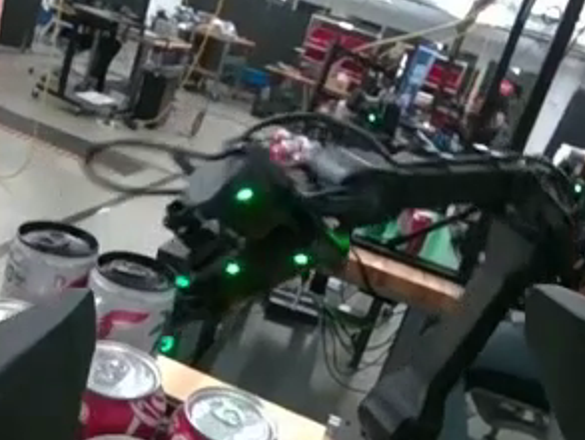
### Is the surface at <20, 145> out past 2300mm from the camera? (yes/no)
yes

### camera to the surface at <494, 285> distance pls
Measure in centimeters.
About 68.7cm from the camera.

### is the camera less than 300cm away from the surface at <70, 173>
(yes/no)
no

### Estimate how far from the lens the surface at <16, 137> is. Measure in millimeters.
Approximately 4702mm.

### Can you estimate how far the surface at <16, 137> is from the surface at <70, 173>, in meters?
It comes to 0.689m.

